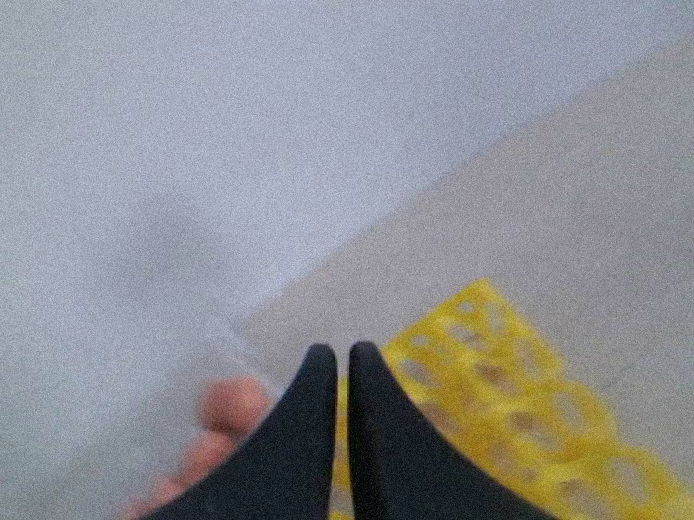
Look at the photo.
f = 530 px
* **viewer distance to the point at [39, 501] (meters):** 0.799
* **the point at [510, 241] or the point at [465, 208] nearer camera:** point at [510, 241]
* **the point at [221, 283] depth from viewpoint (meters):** 0.723
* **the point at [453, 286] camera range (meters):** 0.498
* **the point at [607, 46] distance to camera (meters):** 0.622
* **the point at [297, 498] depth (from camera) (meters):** 0.063
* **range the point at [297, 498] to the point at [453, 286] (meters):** 0.449
